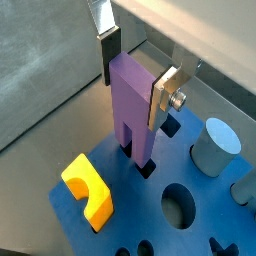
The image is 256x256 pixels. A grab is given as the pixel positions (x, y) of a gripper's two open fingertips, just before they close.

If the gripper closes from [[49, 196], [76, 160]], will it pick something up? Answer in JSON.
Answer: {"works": false, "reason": "slips"}

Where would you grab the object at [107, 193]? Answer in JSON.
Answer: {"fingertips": [[80, 208], [107, 176]]}

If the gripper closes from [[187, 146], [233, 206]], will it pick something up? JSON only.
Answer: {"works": false, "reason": "slips"}

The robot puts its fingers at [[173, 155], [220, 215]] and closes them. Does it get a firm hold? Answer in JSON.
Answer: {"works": false, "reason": "misses"}

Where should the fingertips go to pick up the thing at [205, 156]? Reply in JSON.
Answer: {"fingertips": [[188, 135], [225, 183]]}

